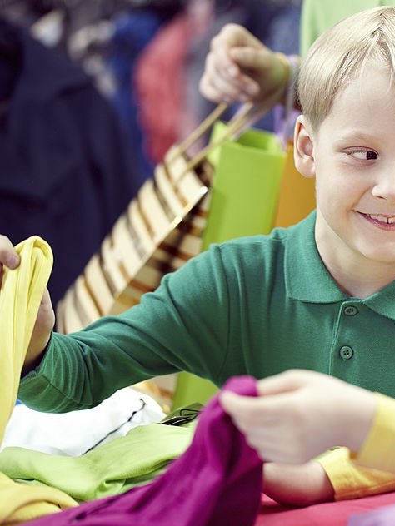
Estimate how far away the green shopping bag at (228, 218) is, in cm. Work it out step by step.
Edges: (253, 129), (202, 403)
Real size ≈ 25.8 cm
Apparent size = √((253 − 202)² + (403 − 129)²) = 279 px
Focal length ≈ 2770 px
Depth = focal length × real size / apparent size = 2770 × 25.8 / 279 = 256.2 cm
